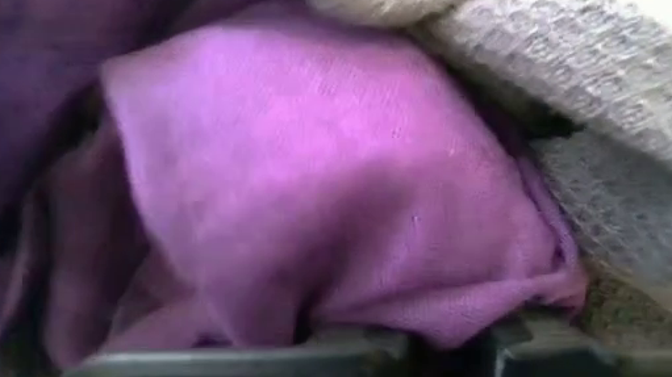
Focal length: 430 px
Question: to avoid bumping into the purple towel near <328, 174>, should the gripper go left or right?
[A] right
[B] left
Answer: [A]

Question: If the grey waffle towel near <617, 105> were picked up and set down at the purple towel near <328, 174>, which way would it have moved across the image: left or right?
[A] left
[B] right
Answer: [A]

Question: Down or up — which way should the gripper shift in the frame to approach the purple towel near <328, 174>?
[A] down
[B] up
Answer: [B]

